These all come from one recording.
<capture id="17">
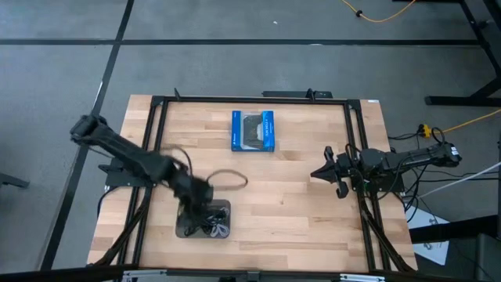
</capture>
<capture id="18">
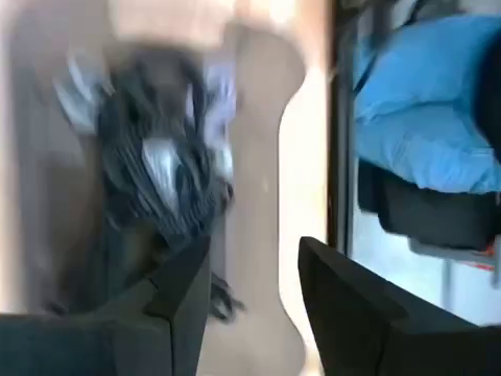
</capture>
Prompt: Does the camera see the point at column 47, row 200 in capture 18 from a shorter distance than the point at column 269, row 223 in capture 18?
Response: Yes.

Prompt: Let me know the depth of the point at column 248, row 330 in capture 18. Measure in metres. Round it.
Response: 0.27 m.

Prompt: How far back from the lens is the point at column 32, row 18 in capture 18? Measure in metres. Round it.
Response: 0.17 m.

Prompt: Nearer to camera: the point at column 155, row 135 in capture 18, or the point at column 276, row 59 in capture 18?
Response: The point at column 155, row 135 in capture 18.

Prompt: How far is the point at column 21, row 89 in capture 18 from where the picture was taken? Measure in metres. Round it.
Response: 0.17 m.

